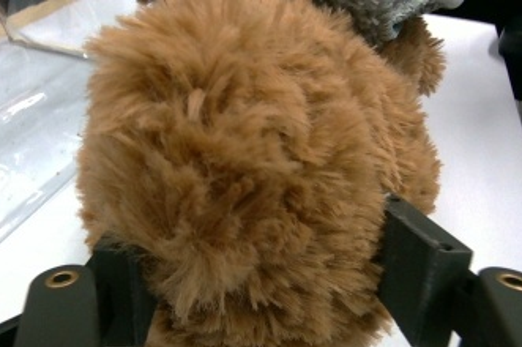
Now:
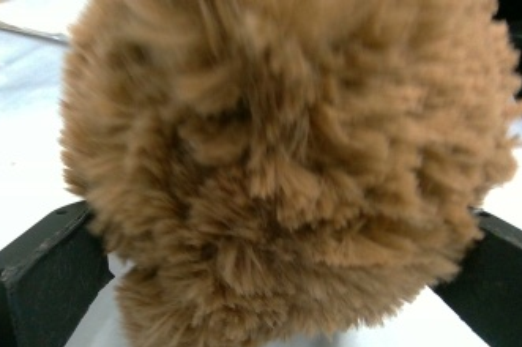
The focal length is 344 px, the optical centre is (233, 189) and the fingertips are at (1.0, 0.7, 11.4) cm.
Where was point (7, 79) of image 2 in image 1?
[46, 97]
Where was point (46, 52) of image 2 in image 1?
[78, 69]
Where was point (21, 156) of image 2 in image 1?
[63, 167]
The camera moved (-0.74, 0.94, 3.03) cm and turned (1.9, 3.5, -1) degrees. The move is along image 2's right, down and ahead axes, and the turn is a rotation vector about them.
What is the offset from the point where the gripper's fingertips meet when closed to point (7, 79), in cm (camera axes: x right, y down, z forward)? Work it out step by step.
Match in image 1: (46, 97)
Lens distortion: small
Corrected for the turn = (46, 97) rotated by (-1.9, -3.5, 1) degrees = (21, 103)
Parallax in y = 103 - 79 = 24 px
Pixels from centre = 103 - 189 = -86 px
Depth = (focal length * move down - pixels from centre * move ahead) / parallax = (344 * 0.94 - (-86) * 3.03) / 24 = (323.36 - (-260.58)) / 24 = 583.94 / 24 = 24.3 cm
Right of the camera: about -16.2 cm
Down from the camera: about -7.9 cm
Offset = (right, down, depth) - fingertips = (-16.2, -7.9, 24.3) - (1.0, 0.7, 11.4) = (-17.2, -8.6, 12.9) cm
Would the fingertips close on that exact spot? no
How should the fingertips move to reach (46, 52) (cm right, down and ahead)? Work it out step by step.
Match in image 1: (78, 69)
Lens distortion: small
Corrected for the turn = (78, 69) rotated by (-1.9, -3.5, 1) degrees = (56, 75)
Parallax in y = 75 - 52 = 23 px
Pixels from centre = 75 - 189 = -114 px
Depth = (focal length * move down - pixels from centre * move ahead) / parallax = (344 * 0.94 - (-114) * 3.03) / 23 = (323.36 - (-345.42)) / 23 = 668.78 / 23 = 29.1 cm
Right of the camera: about -16.1 cm
Down from the camera: about -11.7 cm
Offset = (right, down, depth) - fingertips = (-16.1, -11.7, 29.1) - (1.0, 0.7, 11.4) = (-17.1, -12.4, 17.7) cm
Would the fingertips close on that exact spot? no
